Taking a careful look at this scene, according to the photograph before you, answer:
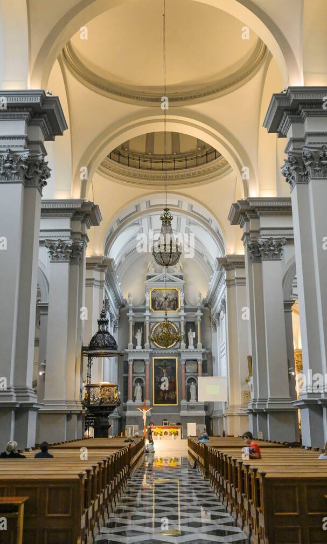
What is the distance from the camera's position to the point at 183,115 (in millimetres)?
16601

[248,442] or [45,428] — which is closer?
[248,442]

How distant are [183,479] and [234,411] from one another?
675cm

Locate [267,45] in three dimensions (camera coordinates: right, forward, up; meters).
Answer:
(1.95, 10.89, 4.25)

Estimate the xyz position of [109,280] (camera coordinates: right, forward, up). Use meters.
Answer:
(-2.51, 26.82, -0.40)

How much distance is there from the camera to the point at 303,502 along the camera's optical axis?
4.90 m

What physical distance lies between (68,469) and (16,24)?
26.0ft

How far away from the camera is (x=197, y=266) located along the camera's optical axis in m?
36.0

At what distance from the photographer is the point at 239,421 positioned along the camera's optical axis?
18408mm

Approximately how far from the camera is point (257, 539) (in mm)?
5444

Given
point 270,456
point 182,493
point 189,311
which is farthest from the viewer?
point 189,311

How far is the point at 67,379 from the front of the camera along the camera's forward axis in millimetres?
13965

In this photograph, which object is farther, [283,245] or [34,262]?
[283,245]

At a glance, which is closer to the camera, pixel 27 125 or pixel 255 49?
pixel 27 125

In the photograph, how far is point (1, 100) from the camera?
9696mm

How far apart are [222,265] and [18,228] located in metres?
12.5

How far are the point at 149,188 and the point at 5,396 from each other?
14617 millimetres

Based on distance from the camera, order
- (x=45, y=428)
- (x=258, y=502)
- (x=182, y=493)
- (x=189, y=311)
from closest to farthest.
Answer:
1. (x=258, y=502)
2. (x=182, y=493)
3. (x=45, y=428)
4. (x=189, y=311)

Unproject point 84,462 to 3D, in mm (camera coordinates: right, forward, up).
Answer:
(-895, 6584, -2149)

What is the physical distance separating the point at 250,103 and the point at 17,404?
1032 cm

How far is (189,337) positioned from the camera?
34141 millimetres

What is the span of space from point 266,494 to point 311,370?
4.30 metres

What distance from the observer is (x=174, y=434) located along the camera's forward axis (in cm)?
2766
